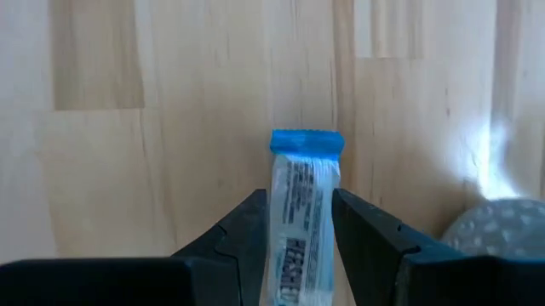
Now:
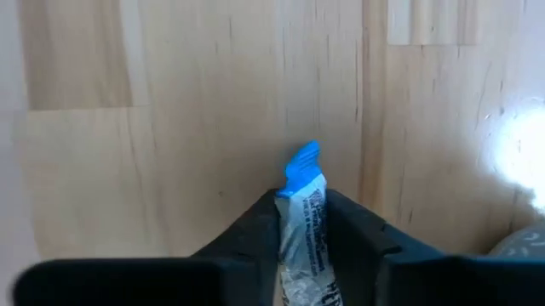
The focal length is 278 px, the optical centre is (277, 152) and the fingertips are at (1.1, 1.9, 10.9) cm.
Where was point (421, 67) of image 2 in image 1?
[383, 75]
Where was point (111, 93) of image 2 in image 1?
[126, 94]
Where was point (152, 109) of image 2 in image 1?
[161, 110]
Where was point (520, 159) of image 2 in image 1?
[466, 153]
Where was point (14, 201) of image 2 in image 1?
[35, 197]
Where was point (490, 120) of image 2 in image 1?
[440, 119]
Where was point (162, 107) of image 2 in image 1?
[169, 109]
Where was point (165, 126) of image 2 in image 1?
[172, 126]
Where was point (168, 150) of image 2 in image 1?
[174, 148]
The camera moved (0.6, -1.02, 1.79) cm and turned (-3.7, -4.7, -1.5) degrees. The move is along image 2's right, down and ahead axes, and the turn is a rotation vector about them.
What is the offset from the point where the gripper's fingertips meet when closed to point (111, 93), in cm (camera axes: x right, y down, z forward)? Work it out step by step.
In image 1: (126, 94)
Lens distortion: small
Without the rotation = (126, 94) rotated by (3.7, 4.7, 1.5) degrees = (154, 74)
Parallax in x = 154 - 111 = 43 px
Pixels from centre = 154 - 277 = -123 px
Depth = (focal length * move right - pixels from centre * move ahead) / parallax = (278 * 0.6 - (-123) * 1.79) / 43 = (166.8 - (-220.17)) / 43 = 386.97 / 43 = 9.0 cm
Right of the camera = (x - centre x) * depth / focal length = (111 - 277) * 9.0 / 278 = -5.4 cm
Down from the camera = (y - centre y) * depth / focal length = (93 - 152) * 9.0 / 278 = -1.9 cm
From the fingertips = (right, down, depth) - fingertips = (-5.4, -1.9, 9.0) - (1.1, 1.9, 10.9) = (-6.5, -3.8, -1.9) cm
Between the fingers? no
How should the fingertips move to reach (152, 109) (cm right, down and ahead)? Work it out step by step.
In image 1: (161, 110)
Lens distortion: small
Without the rotation = (161, 110) rotated by (3.7, 4.7, 1.5) degrees = (187, 90)
Parallax in x = 187 - 152 = 35 px
Pixels from centre = 187 - 277 = -90 px
Depth = (focal length * move right - pixels from centre * move ahead) / parallax = (278 * 0.6 - (-90) * 1.79) / 35 = (166.8 - (-161.1)) / 35 = 327.9 / 35 = 9.4 cm
Right of the camera = (x - centre x) * depth / focal length = (152 - 277) * 9.4 / 278 = -4.2 cm
Down from the camera = (y - centre y) * depth / focal length = (109 - 152) * 9.4 / 278 = -1.5 cm
From the fingertips = (right, down, depth) - fingertips = (-4.2, -1.5, 9.4) - (1.1, 1.9, 10.9) = (-5.3, -3.4, -1.5) cm
Between the fingers? no
